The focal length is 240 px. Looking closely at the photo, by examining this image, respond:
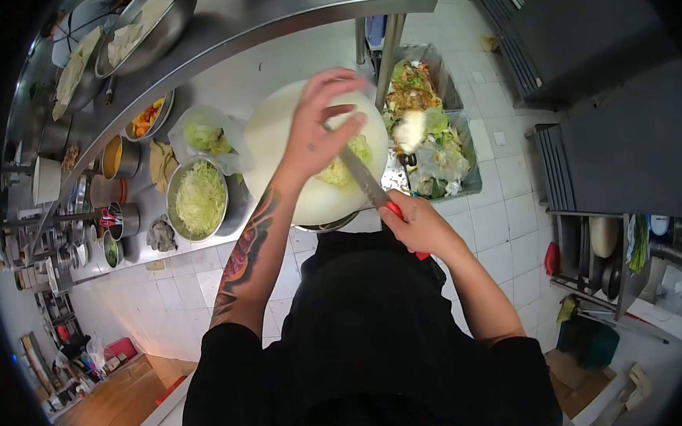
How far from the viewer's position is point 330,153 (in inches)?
12.05

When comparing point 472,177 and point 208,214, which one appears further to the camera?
point 472,177

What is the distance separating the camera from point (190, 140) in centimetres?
58.2

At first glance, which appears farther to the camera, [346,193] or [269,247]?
[346,193]

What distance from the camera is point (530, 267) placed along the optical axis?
133.5 centimetres

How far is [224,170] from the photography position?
568mm

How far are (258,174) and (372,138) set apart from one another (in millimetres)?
282

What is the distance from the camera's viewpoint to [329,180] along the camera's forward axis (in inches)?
19.50

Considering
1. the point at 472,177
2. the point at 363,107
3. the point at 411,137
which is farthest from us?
the point at 472,177

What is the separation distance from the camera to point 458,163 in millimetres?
835

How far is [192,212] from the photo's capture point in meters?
0.60

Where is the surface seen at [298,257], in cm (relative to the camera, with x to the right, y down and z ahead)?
(-26.2, 27.4, 144.6)

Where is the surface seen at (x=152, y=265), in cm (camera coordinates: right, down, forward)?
(-133.1, 36.3, 126.5)

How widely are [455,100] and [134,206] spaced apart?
1.37 m

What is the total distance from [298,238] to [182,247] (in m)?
0.84

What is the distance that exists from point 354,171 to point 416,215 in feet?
0.51

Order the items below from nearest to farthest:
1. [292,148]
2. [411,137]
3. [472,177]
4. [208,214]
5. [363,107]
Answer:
[292,148] → [411,137] → [363,107] → [208,214] → [472,177]

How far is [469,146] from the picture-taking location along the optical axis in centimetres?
82.4

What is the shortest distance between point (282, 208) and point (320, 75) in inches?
7.78

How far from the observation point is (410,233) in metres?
0.36

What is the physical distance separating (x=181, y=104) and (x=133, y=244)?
2.003ft

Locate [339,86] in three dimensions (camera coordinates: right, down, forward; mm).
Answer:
(-4, -158, 270)

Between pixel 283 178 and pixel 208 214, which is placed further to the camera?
pixel 208 214
